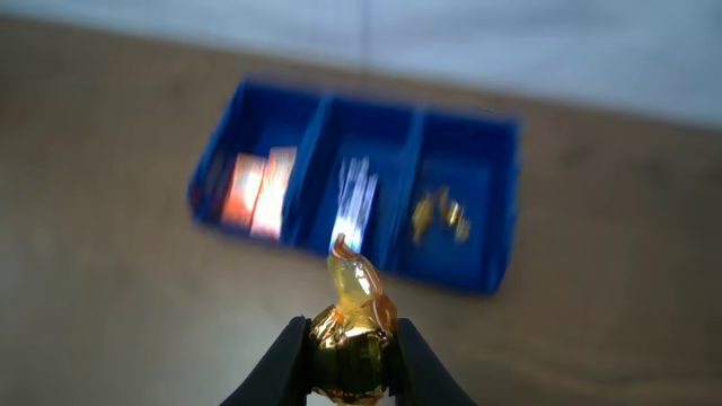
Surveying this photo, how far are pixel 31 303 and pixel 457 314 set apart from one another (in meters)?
0.438

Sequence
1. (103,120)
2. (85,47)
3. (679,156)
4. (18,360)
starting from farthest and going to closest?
(85,47)
(103,120)
(679,156)
(18,360)

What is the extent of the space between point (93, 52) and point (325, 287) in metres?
0.505

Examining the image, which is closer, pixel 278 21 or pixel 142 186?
pixel 142 186

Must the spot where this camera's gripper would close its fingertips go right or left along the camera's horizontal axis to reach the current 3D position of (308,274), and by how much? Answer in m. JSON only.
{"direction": "left", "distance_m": 0.053}

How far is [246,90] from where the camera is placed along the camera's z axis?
0.402 m

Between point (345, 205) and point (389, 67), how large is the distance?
0.771ft

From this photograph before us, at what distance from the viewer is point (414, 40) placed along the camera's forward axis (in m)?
0.449

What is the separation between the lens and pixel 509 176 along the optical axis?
0.340m

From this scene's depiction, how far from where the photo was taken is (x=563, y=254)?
0.387 metres

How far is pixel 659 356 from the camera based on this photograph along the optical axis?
34.0 centimetres

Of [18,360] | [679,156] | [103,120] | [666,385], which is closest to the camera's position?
[666,385]

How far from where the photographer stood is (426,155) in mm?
435

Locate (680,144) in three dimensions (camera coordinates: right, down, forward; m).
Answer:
(0.389, -0.075, 0.443)

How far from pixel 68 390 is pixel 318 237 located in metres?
0.273

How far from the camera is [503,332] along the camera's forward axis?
0.354 meters

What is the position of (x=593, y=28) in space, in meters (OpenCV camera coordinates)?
(0.245, -0.186, 0.383)

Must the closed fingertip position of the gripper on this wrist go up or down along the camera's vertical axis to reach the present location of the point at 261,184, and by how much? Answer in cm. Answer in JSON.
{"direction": "up", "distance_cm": 5.4}

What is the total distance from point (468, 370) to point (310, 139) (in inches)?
10.38

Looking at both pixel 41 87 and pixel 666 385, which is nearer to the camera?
pixel 666 385

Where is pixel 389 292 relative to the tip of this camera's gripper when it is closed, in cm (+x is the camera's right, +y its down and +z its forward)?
(3.1, 5.6, 27.4)

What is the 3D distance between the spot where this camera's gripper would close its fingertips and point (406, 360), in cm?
3.0

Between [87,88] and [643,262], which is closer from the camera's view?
[643,262]

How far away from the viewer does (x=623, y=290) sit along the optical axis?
1.208 feet

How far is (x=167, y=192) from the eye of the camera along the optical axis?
43.6cm

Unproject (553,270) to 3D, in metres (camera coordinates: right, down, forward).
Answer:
(0.200, 0.066, 0.379)

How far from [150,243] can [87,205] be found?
0.100m
